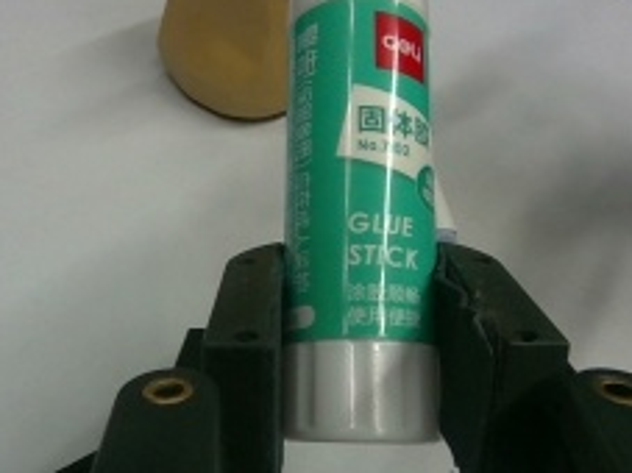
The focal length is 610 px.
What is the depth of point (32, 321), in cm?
17.7
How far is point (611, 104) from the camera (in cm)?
34.3
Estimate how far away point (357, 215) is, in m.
0.08
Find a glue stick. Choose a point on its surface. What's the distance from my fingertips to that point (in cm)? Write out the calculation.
Where the fingertips would meet: pixel (355, 310), depth ≈ 11.2 cm
Glue stick: pixel (360, 223), depth ≈ 8.1 cm
Forward = object depth - fingertip depth = 8.1 - 11.2 = -3.1 cm
Right of the fingertips ≈ -0.2 cm
Down from the fingertips ≈ -1.4 cm
Total distance = √(forward² + right² + down²) = √((-3.1)² + (-0.2)² + (-1.4)²) = 3.4 cm
